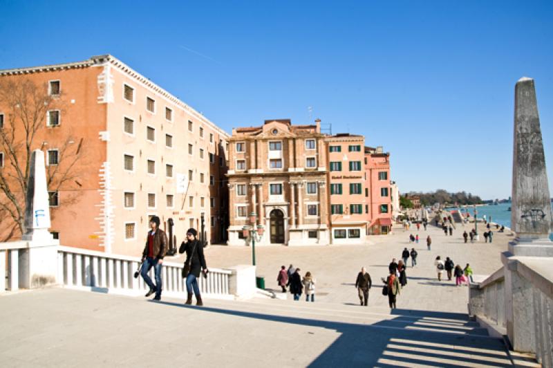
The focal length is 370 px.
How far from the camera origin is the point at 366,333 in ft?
18.9

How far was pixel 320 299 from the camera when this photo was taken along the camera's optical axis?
18.6 metres

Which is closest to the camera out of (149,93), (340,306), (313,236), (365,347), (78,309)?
(365,347)

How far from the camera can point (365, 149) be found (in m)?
63.0

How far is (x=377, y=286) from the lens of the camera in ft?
71.3

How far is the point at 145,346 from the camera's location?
15.8ft

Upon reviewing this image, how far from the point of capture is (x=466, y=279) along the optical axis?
69.1ft

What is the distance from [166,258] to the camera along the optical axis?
32562mm

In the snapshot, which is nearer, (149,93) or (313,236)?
(149,93)

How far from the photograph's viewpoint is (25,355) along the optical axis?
4430 mm

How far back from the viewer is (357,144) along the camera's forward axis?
161 ft

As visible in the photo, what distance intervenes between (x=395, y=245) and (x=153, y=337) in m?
41.1

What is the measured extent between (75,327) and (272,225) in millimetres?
39727

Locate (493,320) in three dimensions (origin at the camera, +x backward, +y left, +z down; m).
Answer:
(-7.52, -4.46, 2.81)

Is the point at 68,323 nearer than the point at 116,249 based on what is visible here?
Yes

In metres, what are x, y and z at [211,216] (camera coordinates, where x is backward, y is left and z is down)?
(-46.12, 8.15, 4.14)

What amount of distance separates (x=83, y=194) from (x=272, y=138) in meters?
24.3

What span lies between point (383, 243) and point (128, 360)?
4468 cm

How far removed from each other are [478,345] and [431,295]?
49.6ft

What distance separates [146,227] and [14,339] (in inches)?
1012

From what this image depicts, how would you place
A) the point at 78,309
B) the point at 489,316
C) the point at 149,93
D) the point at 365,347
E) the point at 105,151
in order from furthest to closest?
the point at 149,93 > the point at 105,151 > the point at 489,316 > the point at 78,309 > the point at 365,347

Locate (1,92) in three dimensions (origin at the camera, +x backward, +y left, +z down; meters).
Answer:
(-26.70, 20.12, -6.69)

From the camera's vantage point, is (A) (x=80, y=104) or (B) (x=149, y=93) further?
(B) (x=149, y=93)
